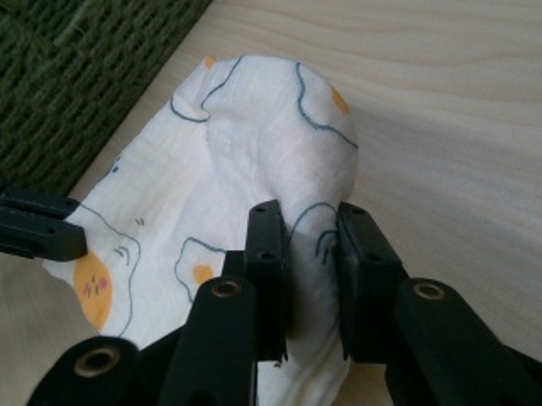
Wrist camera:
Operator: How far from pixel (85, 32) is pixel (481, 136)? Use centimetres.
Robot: 27.9 cm
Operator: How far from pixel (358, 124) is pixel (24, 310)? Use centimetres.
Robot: 29.9 cm
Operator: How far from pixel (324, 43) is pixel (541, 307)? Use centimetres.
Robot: 17.7 cm
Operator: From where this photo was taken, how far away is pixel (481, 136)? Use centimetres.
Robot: 15.4 cm
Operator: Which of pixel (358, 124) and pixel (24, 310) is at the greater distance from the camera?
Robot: pixel (24, 310)
